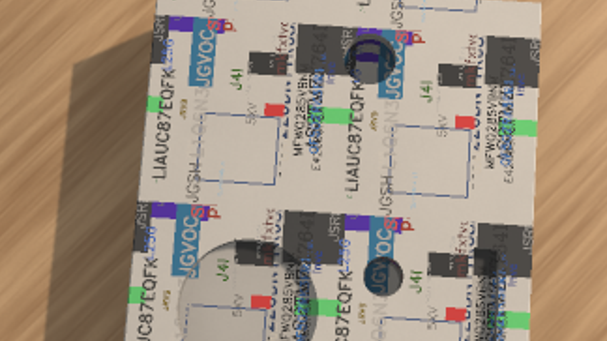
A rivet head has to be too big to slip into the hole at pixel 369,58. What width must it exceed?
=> 1.4 cm
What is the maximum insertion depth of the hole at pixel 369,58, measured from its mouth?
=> 1.7 cm
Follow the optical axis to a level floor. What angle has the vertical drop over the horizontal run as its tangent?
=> 80 deg
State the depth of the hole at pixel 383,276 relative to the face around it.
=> 1.9 cm
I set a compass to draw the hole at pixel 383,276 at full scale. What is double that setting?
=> 1.0 cm
